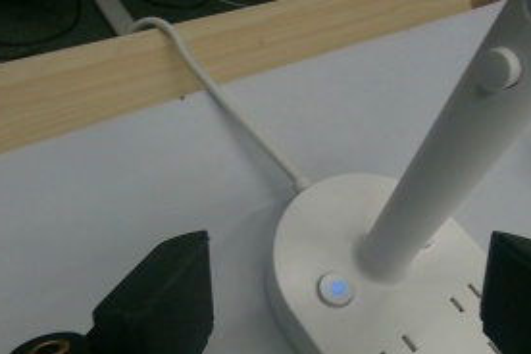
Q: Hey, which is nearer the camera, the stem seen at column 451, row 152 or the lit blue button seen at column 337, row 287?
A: stem
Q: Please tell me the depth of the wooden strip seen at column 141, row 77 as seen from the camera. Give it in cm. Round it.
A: 29
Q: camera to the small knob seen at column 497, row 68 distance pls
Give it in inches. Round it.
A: 4
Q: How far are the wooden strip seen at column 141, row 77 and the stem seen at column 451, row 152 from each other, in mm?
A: 244
